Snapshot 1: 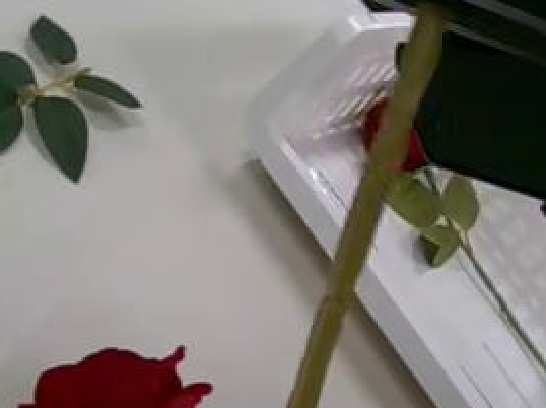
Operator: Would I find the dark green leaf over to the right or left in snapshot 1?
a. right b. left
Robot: b
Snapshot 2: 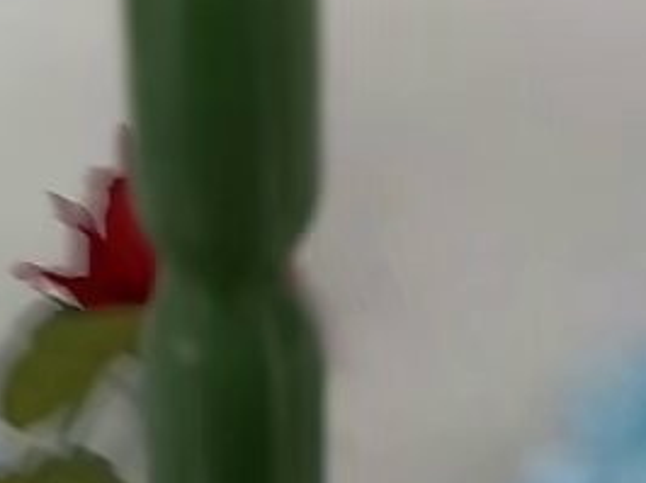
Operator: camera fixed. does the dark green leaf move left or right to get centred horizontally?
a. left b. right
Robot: b
